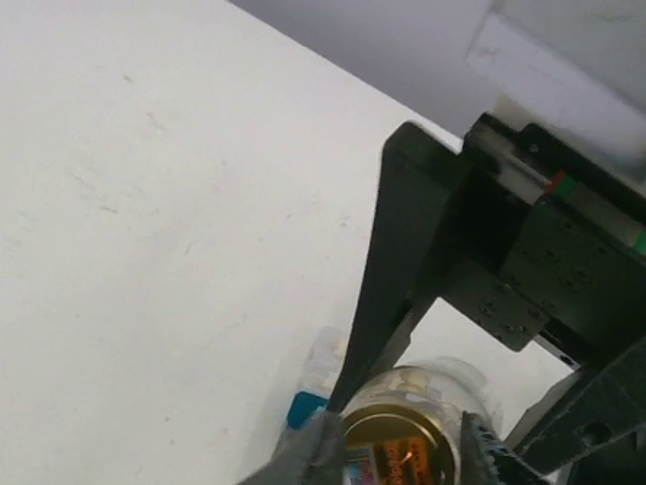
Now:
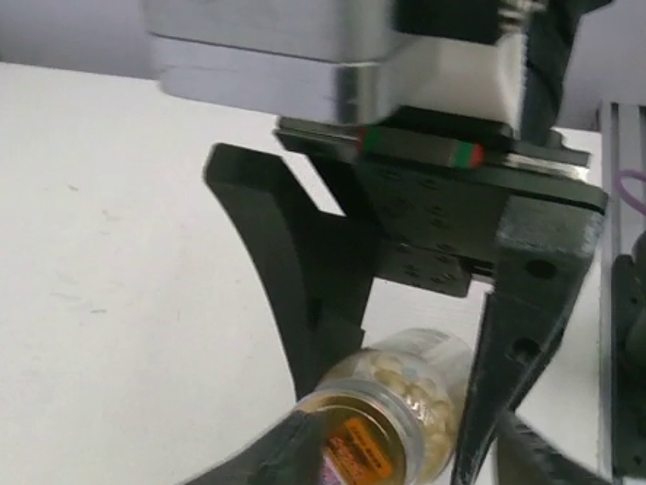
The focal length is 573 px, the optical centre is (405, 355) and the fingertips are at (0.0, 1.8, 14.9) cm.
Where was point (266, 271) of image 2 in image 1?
[378, 259]
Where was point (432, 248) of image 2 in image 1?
[535, 301]
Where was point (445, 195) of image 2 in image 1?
[603, 268]
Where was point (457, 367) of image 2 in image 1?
[497, 415]
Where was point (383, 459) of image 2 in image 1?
out of view
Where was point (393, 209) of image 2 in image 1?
[533, 254]
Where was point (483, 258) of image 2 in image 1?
[578, 331]
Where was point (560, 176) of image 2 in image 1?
out of view
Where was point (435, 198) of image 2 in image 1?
[589, 266]
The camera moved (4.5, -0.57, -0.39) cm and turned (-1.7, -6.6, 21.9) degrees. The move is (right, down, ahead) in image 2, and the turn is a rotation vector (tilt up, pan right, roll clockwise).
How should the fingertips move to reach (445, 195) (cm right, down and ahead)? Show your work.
In image 1: (603, 268)
Lens distortion: small
Without the rotation = (603, 268) rotated by (1.7, 6.6, -21.9) degrees = (627, 163)
Disparity in x = 627 − 445 = 182 px
Pixels from centre = 627 − 405 = 222 px
Depth = (focal length × move right − pixels from centre × move ahead) ÷ disparity = (573 × 4.5 − 222 × (-0.39)) ÷ 182 = (2578.5 − (-86.58)) ÷ 182 = 2665.08 ÷ 182 = 14.6 cm
Right of the camera = (x − centre x) × depth ÷ focal length = (445 − 405) × 14.6 ÷ 573 = 1.0 cm
Down from the camera = (y − centre y) × depth ÷ focal length = (195 − 355) × 14.6 ÷ 573 = -4.1 cm
Offset = (right, down, depth) − fingertips = (1.0, -4.1, 14.6) − (0.0, 1.8, 14.9) = (1.0, -5.9, -0.3) cm
If I closed now, would that point be between the fingertips? no
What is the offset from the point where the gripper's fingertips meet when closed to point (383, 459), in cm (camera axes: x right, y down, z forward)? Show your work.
In image 1: out of view, so can't triangulate
Depth ≈ 15.3 cm
Right of the camera = (x − centre x) × depth ÷ focal length = (383 − 405) × 15.3 ÷ 573 = -0.6 cm
Down from the camera = (y − centre y) × depth ÷ focal length = (459 − 355) × 15.3 ÷ 573 = 2.8 cm
Offset = (right, down, depth) − fingertips = (-0.6, 2.8, 15.3) − (0.0, 1.8, 14.9) = (-0.6, 1.0, 0.4) cm
If I closed now, would that point be between the fingertips? yes
